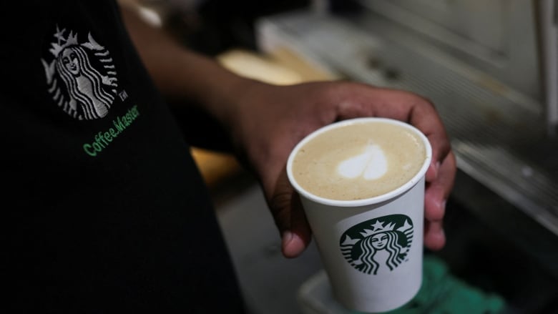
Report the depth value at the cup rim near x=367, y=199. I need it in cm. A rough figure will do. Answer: around 49 cm
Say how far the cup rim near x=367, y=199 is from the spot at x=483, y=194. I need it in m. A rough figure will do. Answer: around 0.26 m
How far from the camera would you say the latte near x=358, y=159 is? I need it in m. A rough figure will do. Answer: around 0.53 m
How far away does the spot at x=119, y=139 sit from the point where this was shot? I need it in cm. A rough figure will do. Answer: around 51 cm
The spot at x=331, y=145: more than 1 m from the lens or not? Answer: no
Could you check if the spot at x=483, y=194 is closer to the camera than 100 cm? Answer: yes
